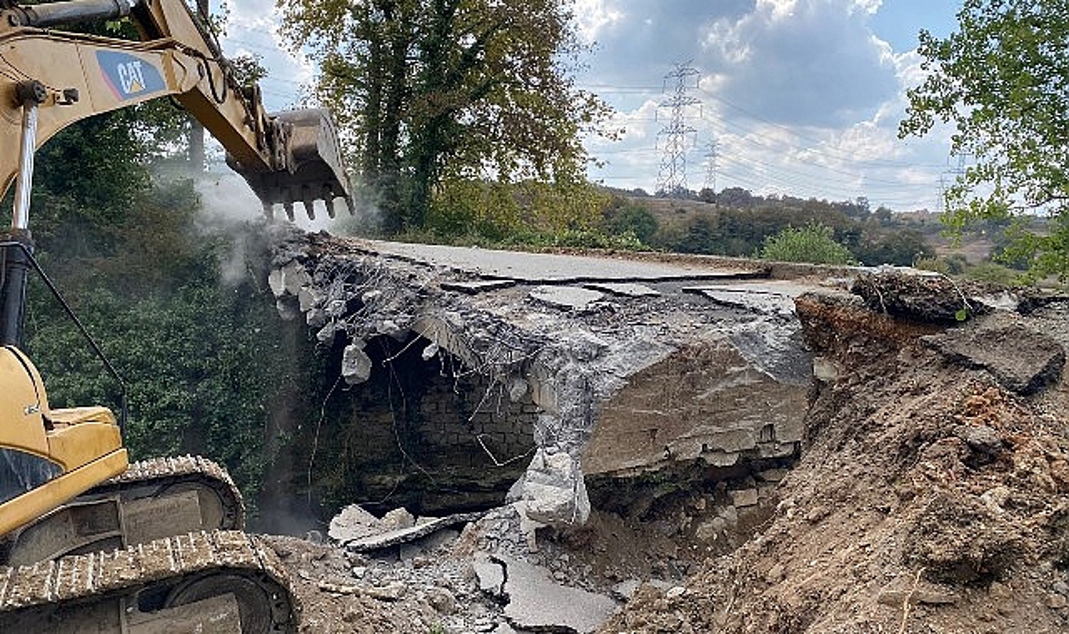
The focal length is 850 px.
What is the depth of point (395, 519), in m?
7.162
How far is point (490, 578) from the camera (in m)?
4.988
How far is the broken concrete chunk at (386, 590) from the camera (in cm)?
493.8
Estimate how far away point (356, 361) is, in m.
7.211
